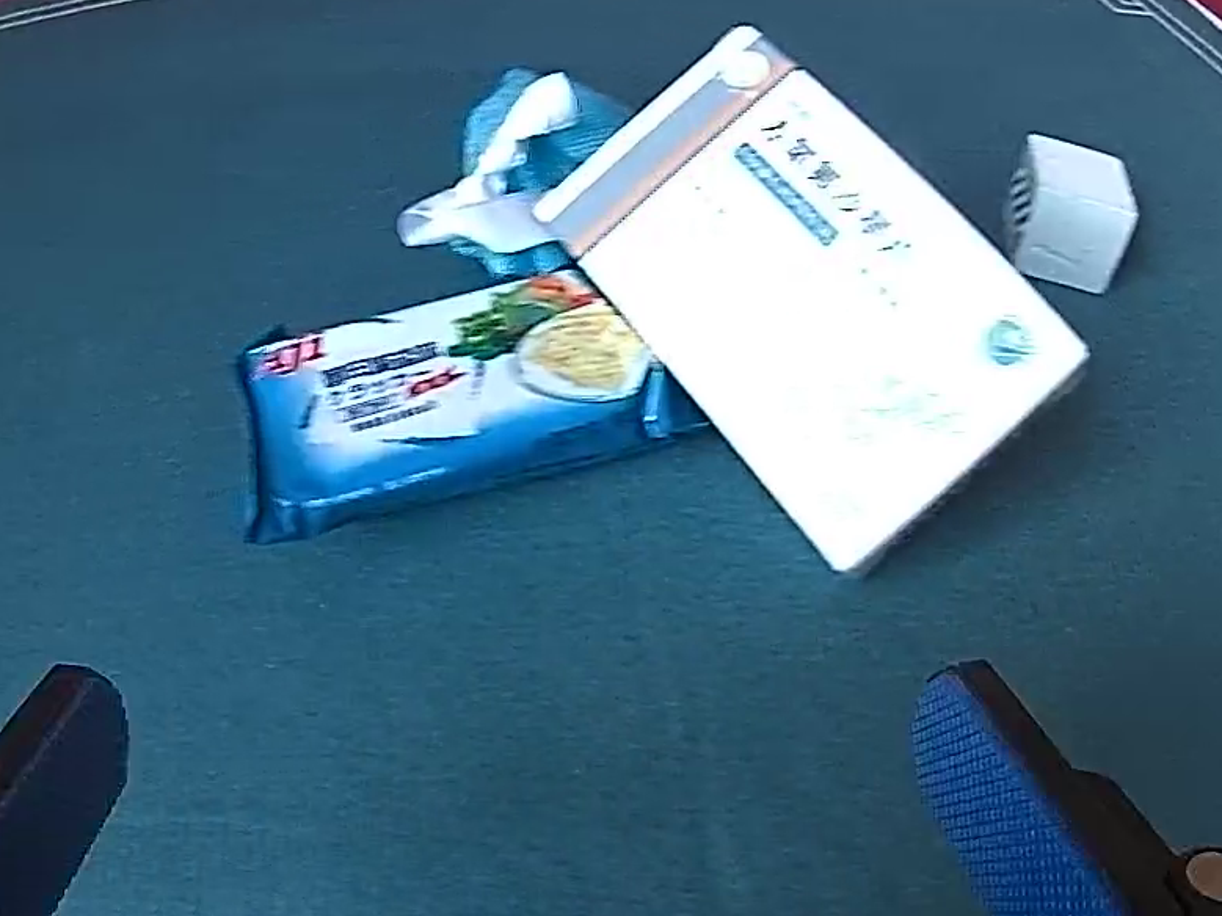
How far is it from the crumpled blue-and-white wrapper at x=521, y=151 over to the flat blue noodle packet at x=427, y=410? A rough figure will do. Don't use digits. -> Seven centimetres.
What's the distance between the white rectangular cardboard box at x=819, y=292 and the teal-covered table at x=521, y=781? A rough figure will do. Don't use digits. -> Eleven centimetres.
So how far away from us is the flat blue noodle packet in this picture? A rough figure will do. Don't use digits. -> Nineteen centimetres.
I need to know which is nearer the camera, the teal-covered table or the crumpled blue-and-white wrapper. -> The teal-covered table.
